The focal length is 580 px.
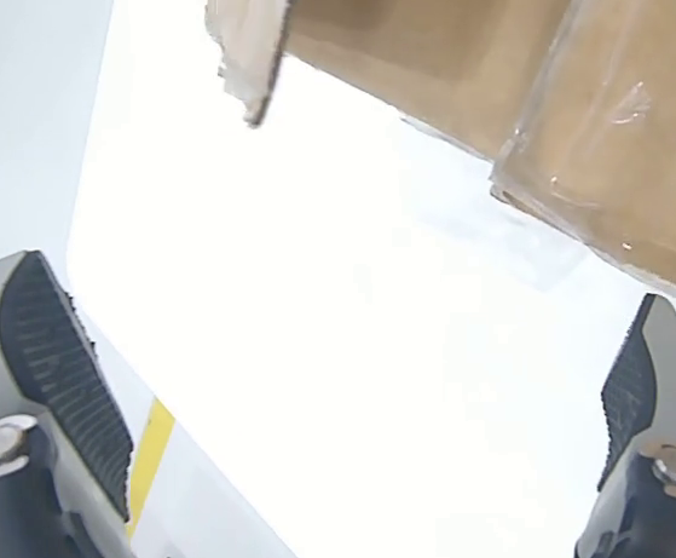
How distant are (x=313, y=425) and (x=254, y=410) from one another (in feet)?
0.215

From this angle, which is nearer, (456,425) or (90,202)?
(456,425)

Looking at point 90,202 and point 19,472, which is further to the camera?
point 90,202

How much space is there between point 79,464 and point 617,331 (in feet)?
0.931

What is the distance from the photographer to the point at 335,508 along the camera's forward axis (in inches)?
18.45

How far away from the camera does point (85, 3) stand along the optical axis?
1.475m

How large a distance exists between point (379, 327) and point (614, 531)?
317 mm

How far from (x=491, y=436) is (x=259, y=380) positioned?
0.204 meters

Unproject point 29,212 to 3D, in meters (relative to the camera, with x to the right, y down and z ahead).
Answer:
(-1.016, -0.219, 1.902)

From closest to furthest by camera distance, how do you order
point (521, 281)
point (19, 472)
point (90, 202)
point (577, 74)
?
point (19, 472) < point (577, 74) < point (521, 281) < point (90, 202)

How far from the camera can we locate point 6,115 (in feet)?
6.061

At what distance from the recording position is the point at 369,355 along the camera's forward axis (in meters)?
0.408

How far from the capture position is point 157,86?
47.1cm

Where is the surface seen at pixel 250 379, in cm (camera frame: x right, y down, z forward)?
(-7.3, 8.5, 49.2)

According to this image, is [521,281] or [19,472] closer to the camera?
[19,472]

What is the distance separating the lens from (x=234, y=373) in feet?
1.653

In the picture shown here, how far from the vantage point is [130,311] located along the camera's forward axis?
58.0 cm

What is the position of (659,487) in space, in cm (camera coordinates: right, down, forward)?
(4.8, 3.1, 8.4)

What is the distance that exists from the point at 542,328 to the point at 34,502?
0.969 ft

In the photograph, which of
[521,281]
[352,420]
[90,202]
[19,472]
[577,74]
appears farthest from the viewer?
[90,202]

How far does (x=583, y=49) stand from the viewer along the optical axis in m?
0.127

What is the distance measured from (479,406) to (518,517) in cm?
7.7

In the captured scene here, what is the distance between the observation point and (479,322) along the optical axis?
13.84 inches
